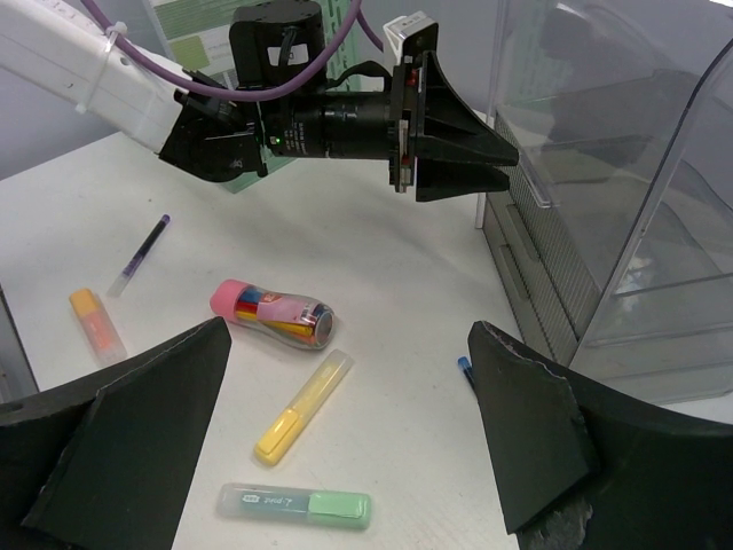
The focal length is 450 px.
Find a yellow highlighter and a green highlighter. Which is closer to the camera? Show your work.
Yellow highlighter: at (283, 432), depth ≈ 37.1 cm
Green highlighter: at (332, 509), depth ≈ 32.9 cm
Comparison: 32.9 < 37.1
Closer to the camera: green highlighter
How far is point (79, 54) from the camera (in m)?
0.313
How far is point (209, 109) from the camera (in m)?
0.353
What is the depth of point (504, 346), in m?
0.119
